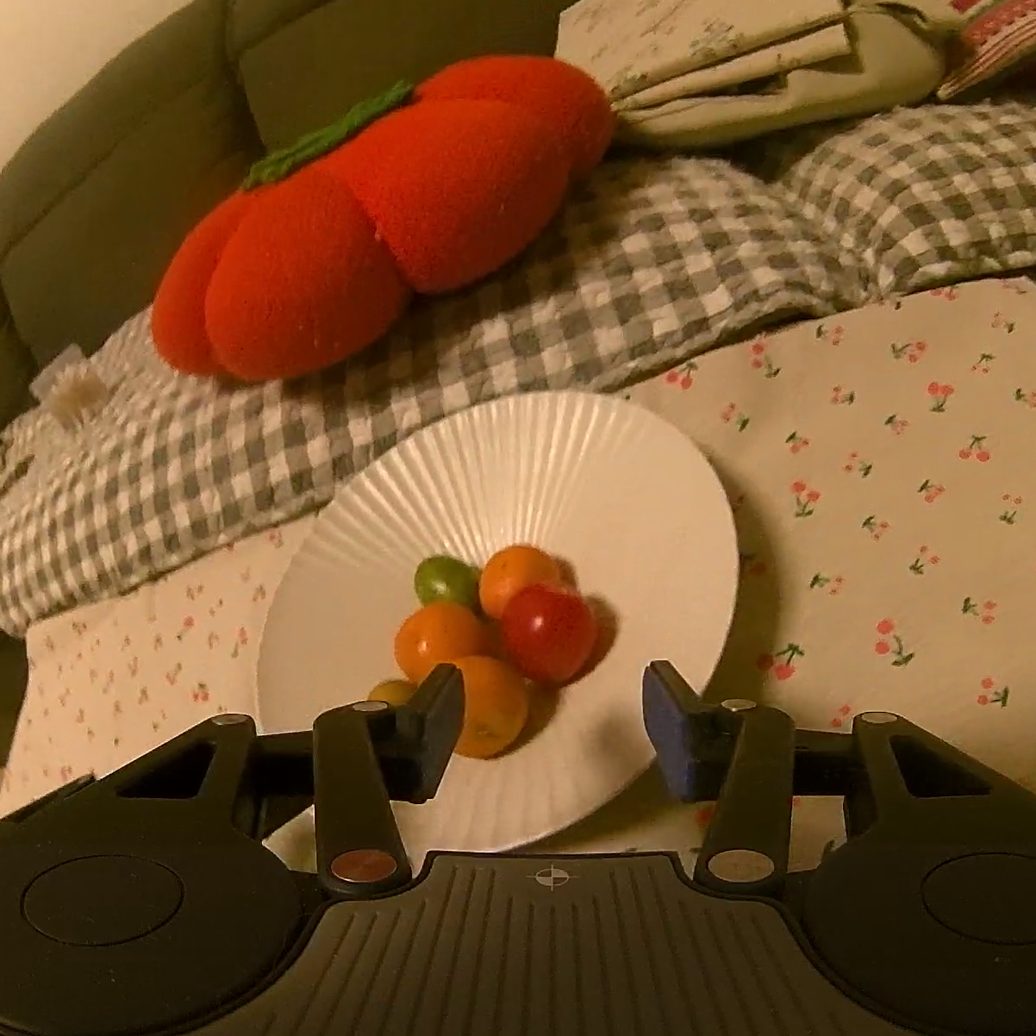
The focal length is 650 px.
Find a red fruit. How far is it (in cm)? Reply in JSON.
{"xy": [546, 621], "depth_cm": 22.7}
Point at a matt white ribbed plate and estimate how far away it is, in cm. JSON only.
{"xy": [589, 477], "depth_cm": 28.3}
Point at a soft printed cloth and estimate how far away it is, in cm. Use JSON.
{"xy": [976, 544], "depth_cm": 21.6}
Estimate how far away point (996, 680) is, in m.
0.183
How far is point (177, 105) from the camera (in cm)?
64.9
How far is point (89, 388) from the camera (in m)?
0.547
